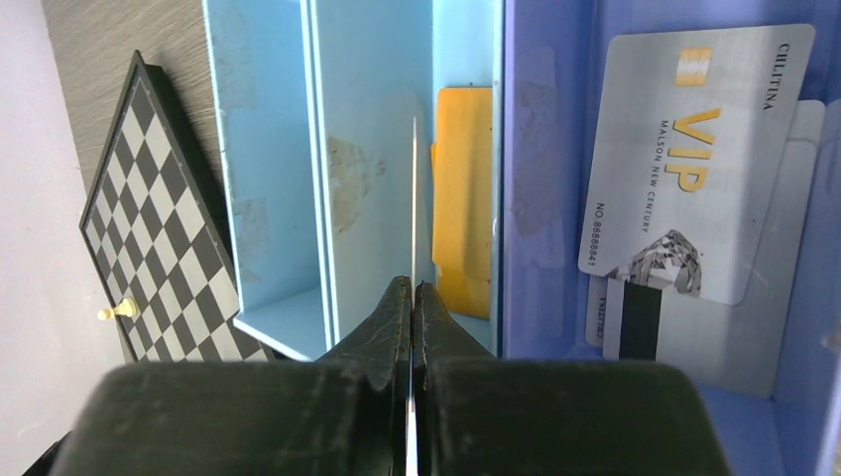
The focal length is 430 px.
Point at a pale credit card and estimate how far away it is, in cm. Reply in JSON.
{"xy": [702, 86], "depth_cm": 13.4}
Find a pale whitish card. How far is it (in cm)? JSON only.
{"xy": [807, 123], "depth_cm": 12.1}
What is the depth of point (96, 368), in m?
0.641
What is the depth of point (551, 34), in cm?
12.7
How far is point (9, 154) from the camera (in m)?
0.552
